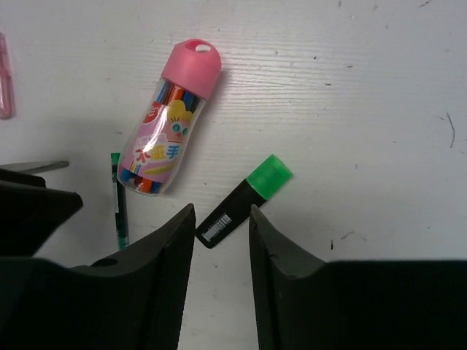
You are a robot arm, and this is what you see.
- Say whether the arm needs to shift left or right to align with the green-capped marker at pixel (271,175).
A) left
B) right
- B
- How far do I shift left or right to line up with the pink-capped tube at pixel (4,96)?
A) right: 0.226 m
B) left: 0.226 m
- B
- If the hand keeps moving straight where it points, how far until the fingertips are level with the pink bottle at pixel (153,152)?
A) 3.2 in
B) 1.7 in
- A
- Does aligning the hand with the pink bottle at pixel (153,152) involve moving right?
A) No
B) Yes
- A
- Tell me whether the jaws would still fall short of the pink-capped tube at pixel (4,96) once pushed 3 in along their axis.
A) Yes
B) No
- A
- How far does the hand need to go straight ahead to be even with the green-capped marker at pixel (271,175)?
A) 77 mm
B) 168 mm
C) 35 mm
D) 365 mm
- A
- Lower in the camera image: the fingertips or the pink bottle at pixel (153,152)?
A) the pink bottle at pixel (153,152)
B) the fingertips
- B
